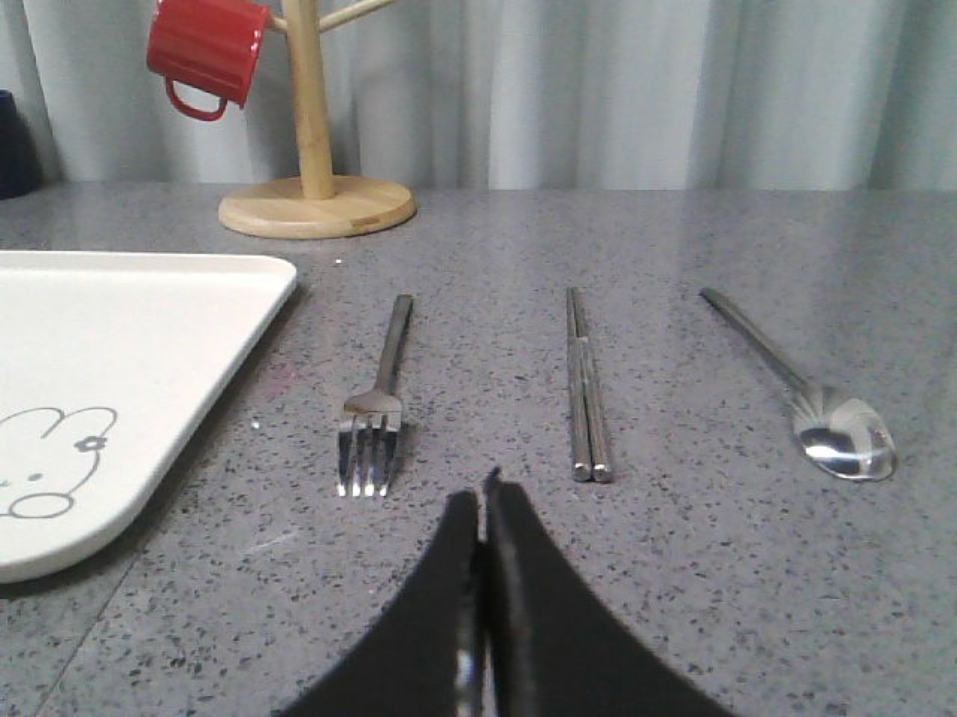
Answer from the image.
(1) Which way, left or right, should the view swing so the shot moves off the spoon located at (842,433) and onto the fork located at (370,421)?
(A) right
(B) left
Solution: B
(2) A box must be placed so both the spoon located at (842,433) and the fork located at (370,421) are to its right in the image. Which one should it sit just beside, the spoon located at (842,433) or the fork located at (370,421)?
(A) the spoon
(B) the fork
Solution: B
